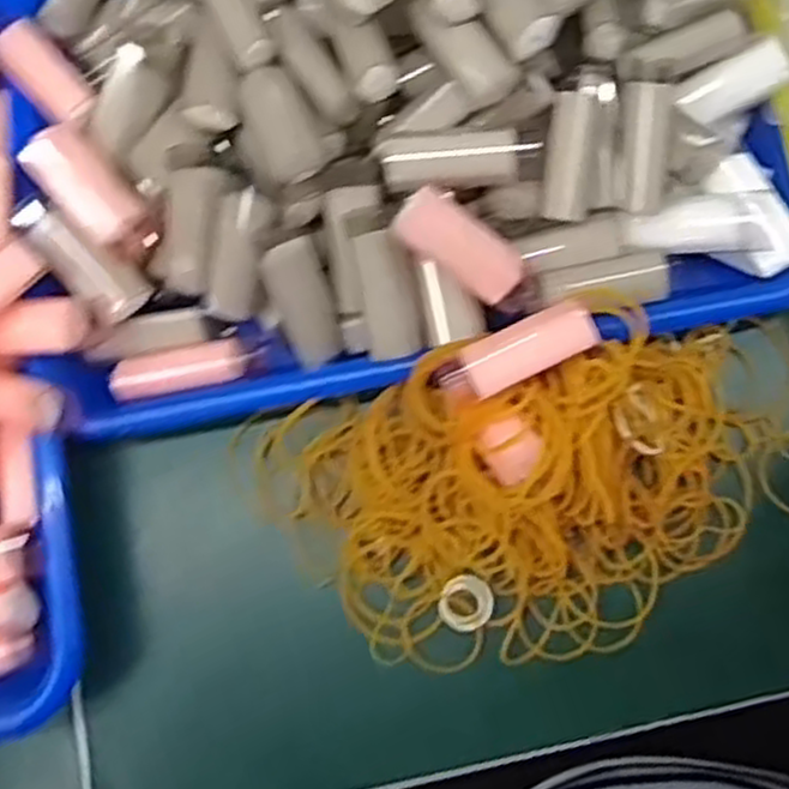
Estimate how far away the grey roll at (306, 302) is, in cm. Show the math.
Edges: (282, 242), (324, 365)
Actual span: about 5.2 cm
Apparent span = sqrt((324 - 282)^2 + (365 - 242)^2) = 130 px
Focal length: about 880 px
Distance from the camera = focal length * actual span / apparent span = 880 * 5.2 / 130 = 35.2 cm
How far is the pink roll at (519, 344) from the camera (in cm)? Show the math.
Edges: (440, 387), (591, 313)
Actual span: about 6.5 cm
Apparent span = sqrt((591 - 440)^2 + (387 - 313)^2) = 168 px
Distance from the camera = focal length * actual span / apparent span = 880 * 6.5 / 168 = 34.0 cm
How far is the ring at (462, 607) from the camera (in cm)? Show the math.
Edges: (465, 573), (465, 634)
Actual span: about 2.4 cm
Apparent span = 634 - 573 = 61 px
Distance from the camera = focal length * actual span / apparent span = 880 * 2.4 / 61 = 34.6 cm
